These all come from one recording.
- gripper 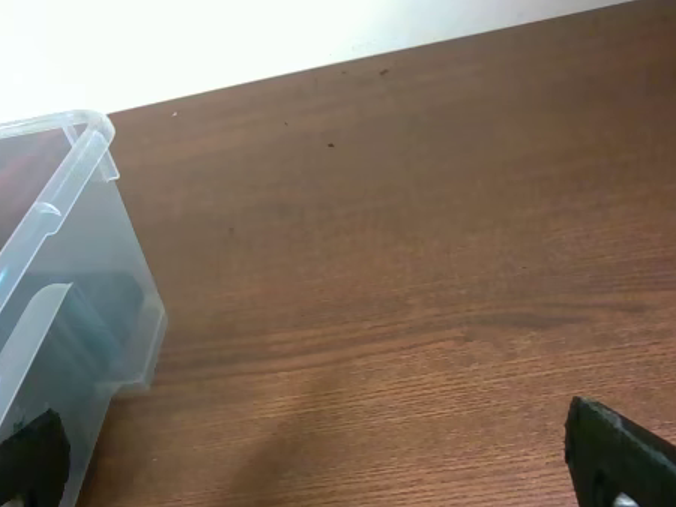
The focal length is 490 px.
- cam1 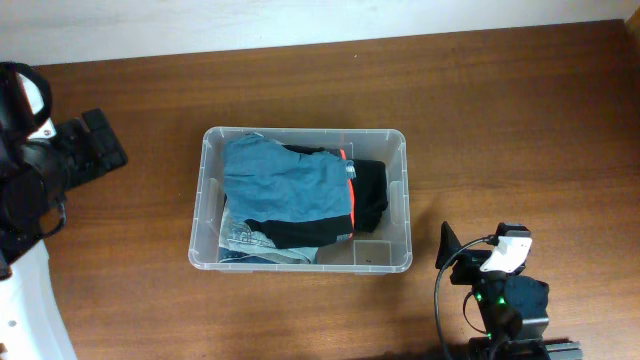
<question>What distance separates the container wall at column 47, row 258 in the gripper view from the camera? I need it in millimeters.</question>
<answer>189 mm</answer>
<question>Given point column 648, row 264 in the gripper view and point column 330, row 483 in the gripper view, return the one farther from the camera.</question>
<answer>point column 648, row 264 in the gripper view</answer>
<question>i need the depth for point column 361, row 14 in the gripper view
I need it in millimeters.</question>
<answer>556 mm</answer>
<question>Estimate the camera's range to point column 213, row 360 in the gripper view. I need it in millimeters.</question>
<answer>287 mm</answer>
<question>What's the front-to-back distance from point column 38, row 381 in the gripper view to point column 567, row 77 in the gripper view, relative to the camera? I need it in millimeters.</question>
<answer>280 mm</answer>
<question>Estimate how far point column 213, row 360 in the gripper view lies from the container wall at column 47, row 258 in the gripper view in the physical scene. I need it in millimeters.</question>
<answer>124 mm</answer>
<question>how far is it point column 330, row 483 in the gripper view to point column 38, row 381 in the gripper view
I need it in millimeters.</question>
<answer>139 mm</answer>
